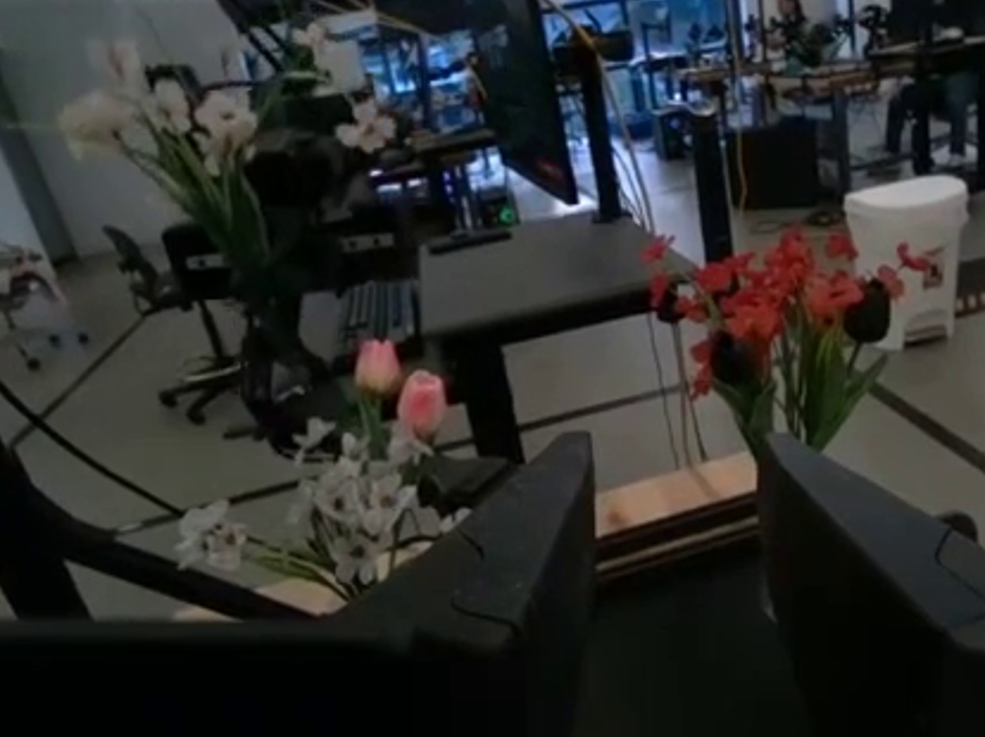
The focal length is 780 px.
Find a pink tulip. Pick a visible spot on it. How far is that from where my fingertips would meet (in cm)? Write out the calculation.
Where the fingertips would meet: pixel (684, 465), depth ≈ 10.9 cm
Pink tulip: pixel (424, 402), depth ≈ 56.5 cm
Ahead = object depth − fingertip depth = 56.5 − 10.9 = 45.6 cm
Right of the fingertips ≈ -14.4 cm
Down from the fingertips ≈ 3.2 cm
Straight-line distance = √(ahead² + right² + down²) = √(45.6² + (-14.4)² + 3.2²) = 47.9 cm
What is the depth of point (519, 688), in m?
0.064
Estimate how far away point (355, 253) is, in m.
0.592
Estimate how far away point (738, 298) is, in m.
0.593
